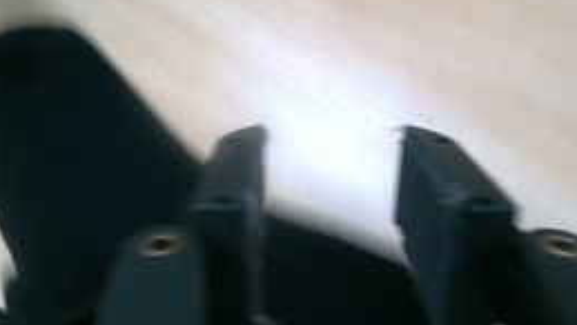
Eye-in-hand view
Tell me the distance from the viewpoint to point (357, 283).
Roughly 0.159 meters.
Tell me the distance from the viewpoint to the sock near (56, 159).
Roughly 0.205 meters.
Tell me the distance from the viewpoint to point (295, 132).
Roughly 0.198 meters.
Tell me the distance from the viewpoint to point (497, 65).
Roughly 0.201 meters.
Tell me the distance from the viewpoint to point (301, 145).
Roughly 0.195 meters.
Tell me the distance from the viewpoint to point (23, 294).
Roughly 0.176 meters.
